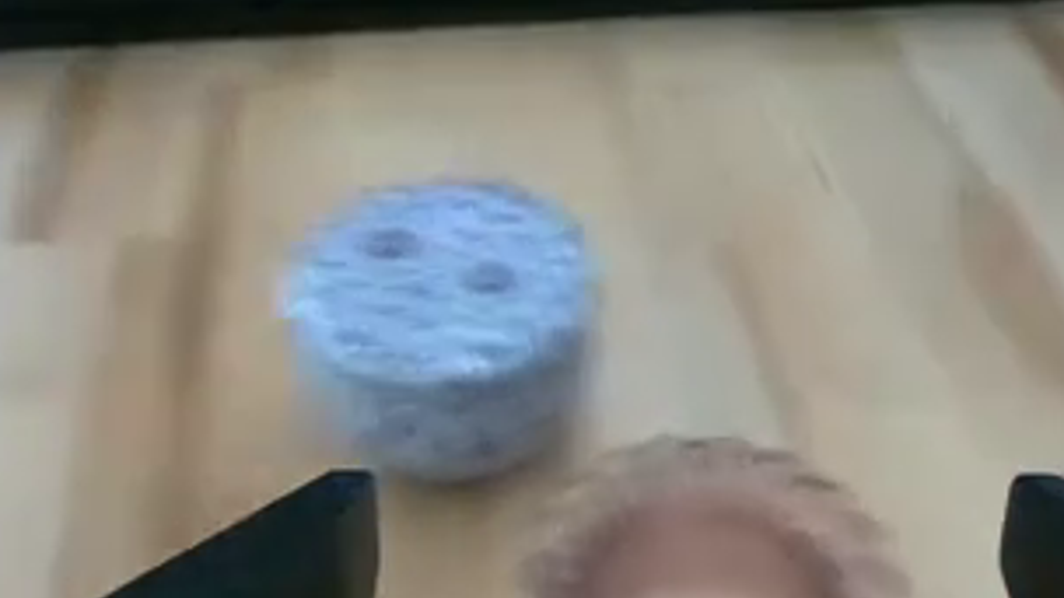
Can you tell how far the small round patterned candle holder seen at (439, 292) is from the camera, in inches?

around 8.6 inches

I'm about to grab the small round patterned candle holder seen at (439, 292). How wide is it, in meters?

around 0.056 meters

